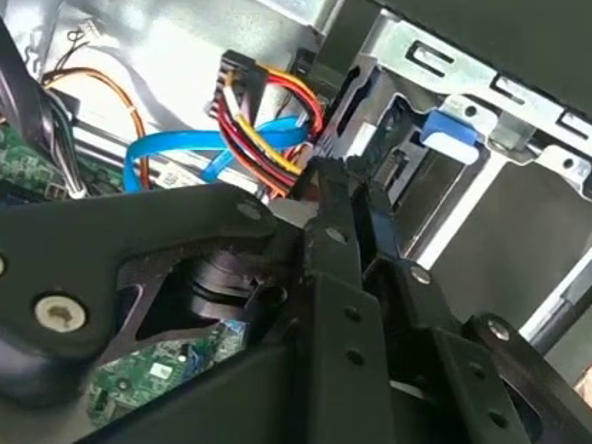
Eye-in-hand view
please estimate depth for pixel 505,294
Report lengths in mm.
222mm
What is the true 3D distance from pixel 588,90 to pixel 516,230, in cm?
10.8cm
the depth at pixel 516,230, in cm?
24.2cm
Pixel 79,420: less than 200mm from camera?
yes
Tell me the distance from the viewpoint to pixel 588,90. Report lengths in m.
0.144m
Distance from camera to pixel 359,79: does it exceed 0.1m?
yes
